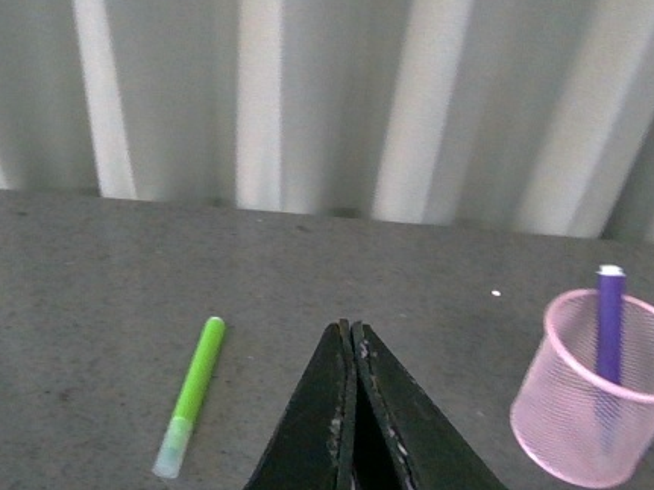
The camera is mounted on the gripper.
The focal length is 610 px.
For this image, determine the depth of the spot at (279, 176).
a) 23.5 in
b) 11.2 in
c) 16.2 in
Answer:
a)
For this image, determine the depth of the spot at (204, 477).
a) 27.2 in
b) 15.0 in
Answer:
b)
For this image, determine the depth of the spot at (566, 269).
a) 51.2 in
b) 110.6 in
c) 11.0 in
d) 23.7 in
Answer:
d)
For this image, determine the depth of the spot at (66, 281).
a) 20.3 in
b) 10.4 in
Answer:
a)
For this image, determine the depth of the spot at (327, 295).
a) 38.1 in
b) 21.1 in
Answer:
b)
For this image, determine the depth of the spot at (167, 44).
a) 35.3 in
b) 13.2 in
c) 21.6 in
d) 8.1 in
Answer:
c)
